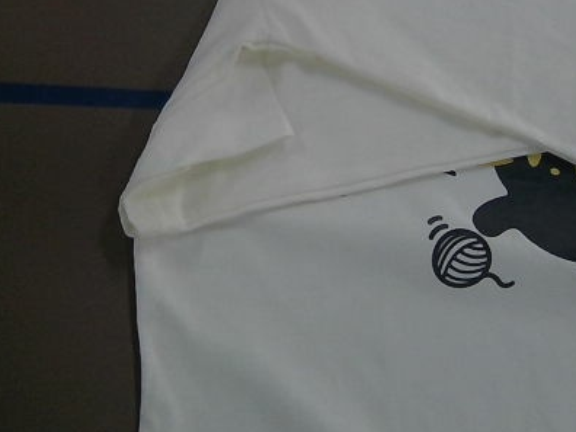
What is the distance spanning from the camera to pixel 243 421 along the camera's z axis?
12.62 inches

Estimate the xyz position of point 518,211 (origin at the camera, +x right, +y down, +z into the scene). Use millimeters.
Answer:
(123, -2, 358)

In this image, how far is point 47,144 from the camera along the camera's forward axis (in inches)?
12.67

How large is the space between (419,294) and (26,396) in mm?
189

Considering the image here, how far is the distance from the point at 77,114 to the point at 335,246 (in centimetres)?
14.0

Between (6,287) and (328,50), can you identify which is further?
(328,50)

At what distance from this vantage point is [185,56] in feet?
1.116

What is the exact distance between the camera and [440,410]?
0.336 meters

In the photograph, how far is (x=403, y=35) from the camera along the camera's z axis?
14.27 inches

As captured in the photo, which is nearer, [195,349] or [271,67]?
[195,349]

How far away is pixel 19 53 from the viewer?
12.82 inches

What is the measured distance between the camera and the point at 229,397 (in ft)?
1.052

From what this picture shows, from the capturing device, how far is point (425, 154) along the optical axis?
354 millimetres

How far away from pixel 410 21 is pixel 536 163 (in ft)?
0.342

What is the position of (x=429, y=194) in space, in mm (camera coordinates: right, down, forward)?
(74, -11, 351)

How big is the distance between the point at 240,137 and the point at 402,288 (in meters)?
0.111

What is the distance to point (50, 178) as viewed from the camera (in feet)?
1.050

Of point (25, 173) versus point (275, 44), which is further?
point (275, 44)

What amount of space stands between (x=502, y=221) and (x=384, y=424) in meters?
0.120

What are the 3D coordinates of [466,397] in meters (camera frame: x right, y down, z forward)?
(0.089, 0.090, 0.339)

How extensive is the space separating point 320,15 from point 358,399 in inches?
7.76
